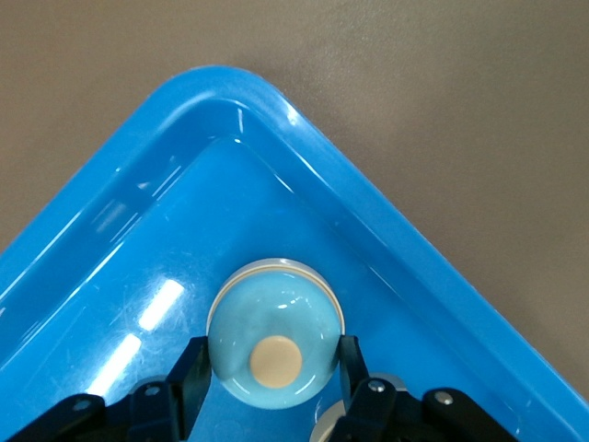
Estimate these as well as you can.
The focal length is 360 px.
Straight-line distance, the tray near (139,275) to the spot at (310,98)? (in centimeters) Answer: 12.2 cm
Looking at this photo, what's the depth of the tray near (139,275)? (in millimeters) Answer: 177 mm
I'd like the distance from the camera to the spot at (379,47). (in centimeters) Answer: 17.4 cm
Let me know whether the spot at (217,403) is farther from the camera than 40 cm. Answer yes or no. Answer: no
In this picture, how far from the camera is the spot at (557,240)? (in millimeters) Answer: 183 mm
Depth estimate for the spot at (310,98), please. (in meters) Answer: 0.176 m
